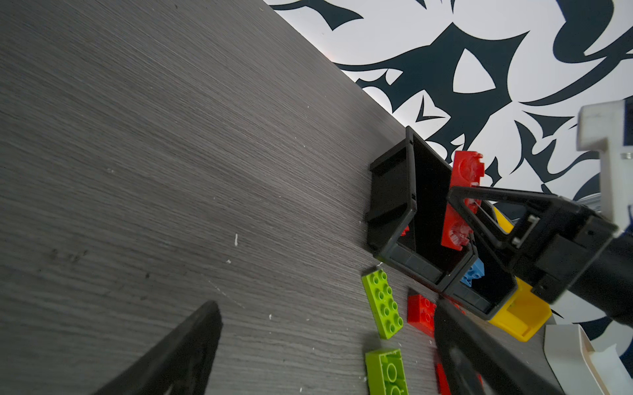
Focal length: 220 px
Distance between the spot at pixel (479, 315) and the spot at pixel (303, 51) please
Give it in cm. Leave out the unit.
48.9

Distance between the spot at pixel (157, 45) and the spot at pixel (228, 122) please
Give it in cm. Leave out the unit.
9.9

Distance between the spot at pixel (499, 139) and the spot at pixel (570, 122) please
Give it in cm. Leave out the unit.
14.0

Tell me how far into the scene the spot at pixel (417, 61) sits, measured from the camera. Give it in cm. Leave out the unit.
46.1

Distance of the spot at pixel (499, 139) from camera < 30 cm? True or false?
False

